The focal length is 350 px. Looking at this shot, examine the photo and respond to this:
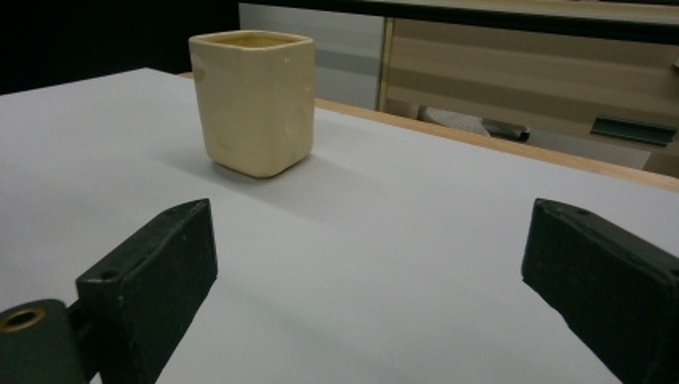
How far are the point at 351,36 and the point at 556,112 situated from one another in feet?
2.768

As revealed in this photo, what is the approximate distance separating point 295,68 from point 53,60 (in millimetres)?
947

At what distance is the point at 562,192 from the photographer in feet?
1.019

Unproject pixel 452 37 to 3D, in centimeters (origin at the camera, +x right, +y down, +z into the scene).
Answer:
(42.4, -57.6, 129.4)

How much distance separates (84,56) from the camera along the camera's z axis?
94.0cm

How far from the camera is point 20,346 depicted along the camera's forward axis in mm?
49

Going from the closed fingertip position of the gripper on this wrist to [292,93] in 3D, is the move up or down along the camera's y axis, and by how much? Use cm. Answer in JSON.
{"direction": "up", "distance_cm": 8.6}

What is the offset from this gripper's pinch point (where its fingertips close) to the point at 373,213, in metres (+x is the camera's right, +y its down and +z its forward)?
(0.018, 0.010, 0.158)

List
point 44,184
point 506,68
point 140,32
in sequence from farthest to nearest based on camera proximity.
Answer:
point 506,68 > point 140,32 > point 44,184

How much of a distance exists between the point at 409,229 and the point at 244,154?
147 mm

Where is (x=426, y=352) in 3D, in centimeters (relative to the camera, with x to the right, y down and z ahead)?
(4.3, 7.9, 17.0)

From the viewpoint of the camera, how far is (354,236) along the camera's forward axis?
0.246 meters

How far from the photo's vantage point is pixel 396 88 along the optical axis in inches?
59.33

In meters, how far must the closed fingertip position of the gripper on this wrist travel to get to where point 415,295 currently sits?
0.110

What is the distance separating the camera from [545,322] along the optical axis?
18.9 centimetres

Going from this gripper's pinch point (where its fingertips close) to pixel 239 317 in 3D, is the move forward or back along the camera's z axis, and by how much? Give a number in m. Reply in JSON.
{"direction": "forward", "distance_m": 0.071}

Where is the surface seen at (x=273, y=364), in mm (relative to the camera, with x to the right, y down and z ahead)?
(-31, 81, 162)

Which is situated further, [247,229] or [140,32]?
[140,32]

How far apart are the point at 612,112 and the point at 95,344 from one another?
4.892 ft

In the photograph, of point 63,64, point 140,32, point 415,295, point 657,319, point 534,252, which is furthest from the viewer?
point 140,32

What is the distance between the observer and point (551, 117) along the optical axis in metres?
1.264

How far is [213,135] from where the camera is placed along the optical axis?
29.9 centimetres

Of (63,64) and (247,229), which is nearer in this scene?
(247,229)

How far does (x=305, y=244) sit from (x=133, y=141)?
24.6 cm

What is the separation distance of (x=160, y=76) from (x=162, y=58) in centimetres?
68.1

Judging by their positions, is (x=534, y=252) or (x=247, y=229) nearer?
(x=534, y=252)

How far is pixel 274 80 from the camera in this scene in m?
0.261
